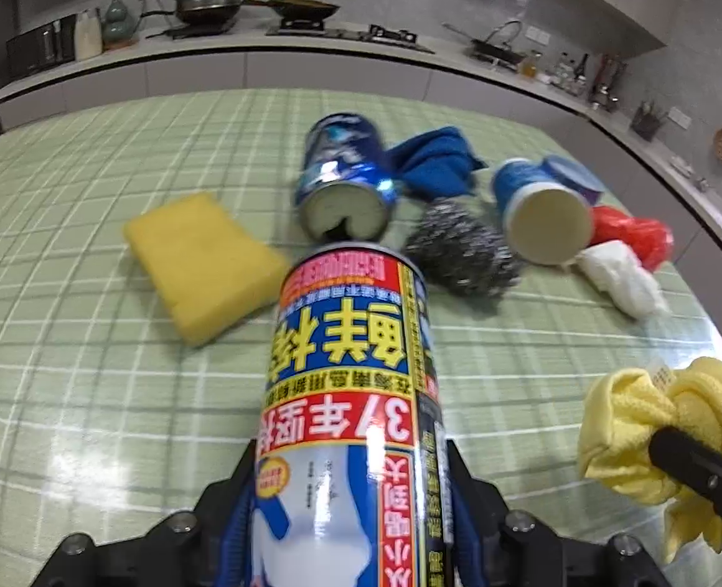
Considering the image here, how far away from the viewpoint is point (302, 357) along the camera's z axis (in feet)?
0.31

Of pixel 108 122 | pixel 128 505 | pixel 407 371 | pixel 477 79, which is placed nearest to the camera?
pixel 407 371

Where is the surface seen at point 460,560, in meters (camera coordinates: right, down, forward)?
(0.023, 0.059, 0.068)

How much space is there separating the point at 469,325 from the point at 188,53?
5.464 ft

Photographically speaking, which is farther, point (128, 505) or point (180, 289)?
point (180, 289)

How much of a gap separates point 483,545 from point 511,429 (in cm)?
12.2

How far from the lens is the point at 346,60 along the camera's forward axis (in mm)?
1386

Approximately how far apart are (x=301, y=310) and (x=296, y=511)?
0.06m

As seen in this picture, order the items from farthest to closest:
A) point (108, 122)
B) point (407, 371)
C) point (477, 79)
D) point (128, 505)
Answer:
point (477, 79) → point (108, 122) → point (128, 505) → point (407, 371)

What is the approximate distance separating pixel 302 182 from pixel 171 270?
9.0 cm

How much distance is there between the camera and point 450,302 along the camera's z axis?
23.1 cm

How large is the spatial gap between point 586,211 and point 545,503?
0.697ft

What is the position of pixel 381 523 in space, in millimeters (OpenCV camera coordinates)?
(4, 44, 64)

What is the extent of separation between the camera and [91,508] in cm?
11.0

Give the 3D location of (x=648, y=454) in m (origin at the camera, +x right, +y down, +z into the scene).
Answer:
(0.115, 0.057, 0.108)

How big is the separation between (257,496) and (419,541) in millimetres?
38

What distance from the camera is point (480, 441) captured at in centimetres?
16.6

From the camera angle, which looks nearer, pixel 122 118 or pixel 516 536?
pixel 516 536

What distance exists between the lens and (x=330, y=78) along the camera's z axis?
56.80 inches

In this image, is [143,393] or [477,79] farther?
[477,79]

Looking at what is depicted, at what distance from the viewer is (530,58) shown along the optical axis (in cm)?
175.6

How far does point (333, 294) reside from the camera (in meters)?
0.11

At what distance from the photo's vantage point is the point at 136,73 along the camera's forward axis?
1.23 m
